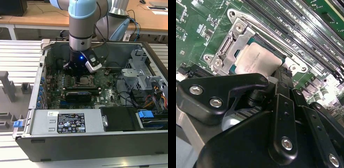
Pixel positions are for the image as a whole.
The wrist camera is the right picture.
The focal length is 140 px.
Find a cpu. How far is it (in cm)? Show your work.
Location: (257, 58)
Edge pixels: (241, 55), (271, 73)
Size in the image = sqrt((271 - 241)^2 + (73 - 55)^2) = 35 px
Physical size: about 3.9 cm
Depth = focal length * physical size / size in the image = 140 * 3.9 / 35 = 15.6 cm
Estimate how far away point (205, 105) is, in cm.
6.4
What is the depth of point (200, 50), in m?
0.151
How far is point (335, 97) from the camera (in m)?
0.183
